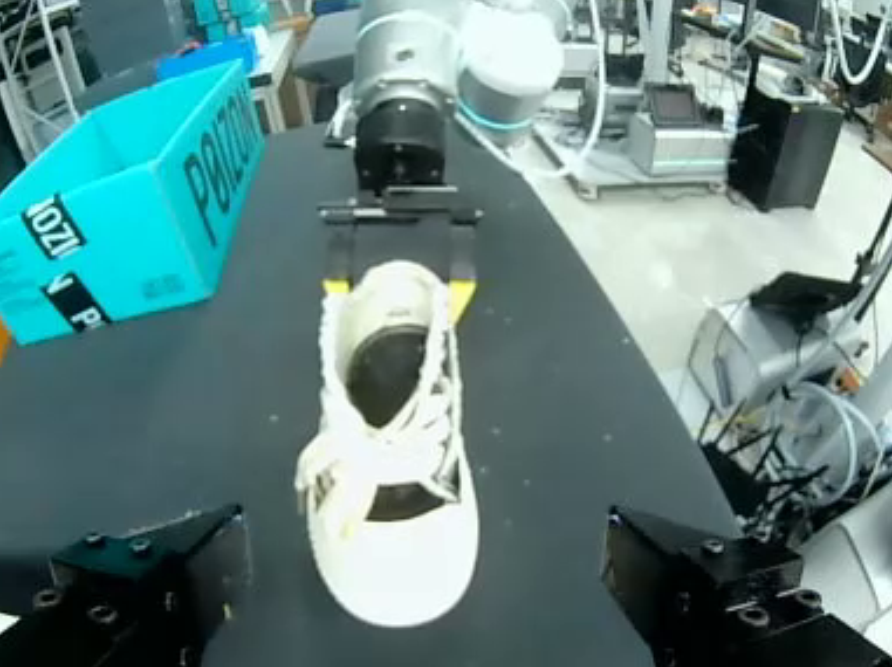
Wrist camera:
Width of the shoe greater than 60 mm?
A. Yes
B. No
A
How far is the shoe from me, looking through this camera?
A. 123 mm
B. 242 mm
B
